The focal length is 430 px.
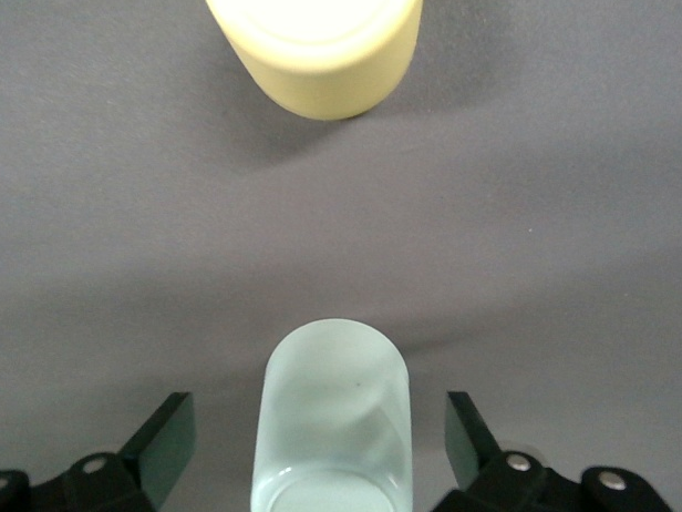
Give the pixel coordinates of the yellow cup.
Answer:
(316, 45)

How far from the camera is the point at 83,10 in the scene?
0.576ft

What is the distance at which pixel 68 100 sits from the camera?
0.18m

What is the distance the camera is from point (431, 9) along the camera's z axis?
178 millimetres

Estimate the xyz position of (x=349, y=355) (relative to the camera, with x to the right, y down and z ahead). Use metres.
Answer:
(0.004, 0.044, 0.189)

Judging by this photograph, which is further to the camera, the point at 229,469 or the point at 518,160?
the point at 229,469

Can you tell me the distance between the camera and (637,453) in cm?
24.1

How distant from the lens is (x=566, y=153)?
0.20 meters

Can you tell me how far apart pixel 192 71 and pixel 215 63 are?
0.035 feet

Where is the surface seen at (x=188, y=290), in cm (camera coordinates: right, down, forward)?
(-7.5, 1.7, 21.0)

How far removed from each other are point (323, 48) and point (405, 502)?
141 millimetres

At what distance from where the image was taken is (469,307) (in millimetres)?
215

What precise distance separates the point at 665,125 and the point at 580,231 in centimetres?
5.8

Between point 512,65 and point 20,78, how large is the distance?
0.696ft

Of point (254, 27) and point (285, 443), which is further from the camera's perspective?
point (285, 443)

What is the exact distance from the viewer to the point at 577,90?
187mm

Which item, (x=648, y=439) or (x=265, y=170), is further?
(x=648, y=439)

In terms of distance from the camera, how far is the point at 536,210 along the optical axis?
202mm
